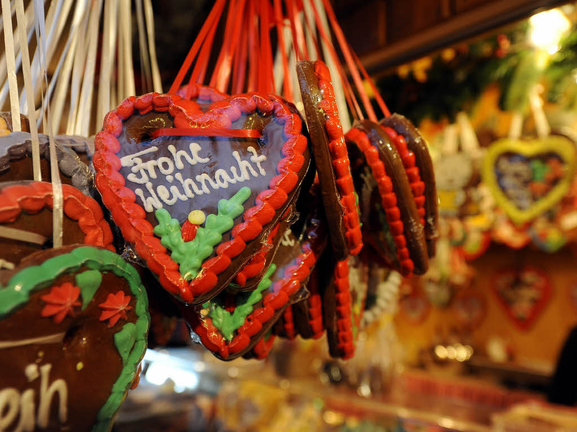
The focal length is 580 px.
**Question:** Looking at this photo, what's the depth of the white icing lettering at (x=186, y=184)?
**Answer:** 39.1 centimetres

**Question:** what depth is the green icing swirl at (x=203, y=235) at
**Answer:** 37.7 centimetres

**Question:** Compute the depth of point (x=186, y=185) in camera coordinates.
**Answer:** 39.1 centimetres

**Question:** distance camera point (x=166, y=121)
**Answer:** 40.8 centimetres

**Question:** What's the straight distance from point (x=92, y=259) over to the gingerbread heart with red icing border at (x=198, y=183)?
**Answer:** 8.5 centimetres

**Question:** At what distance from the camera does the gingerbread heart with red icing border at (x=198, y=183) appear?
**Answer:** 39.1 centimetres

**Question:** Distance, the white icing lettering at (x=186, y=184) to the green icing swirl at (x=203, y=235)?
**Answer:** 3.9 centimetres

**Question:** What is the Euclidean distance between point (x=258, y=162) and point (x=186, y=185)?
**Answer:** 5.1 centimetres

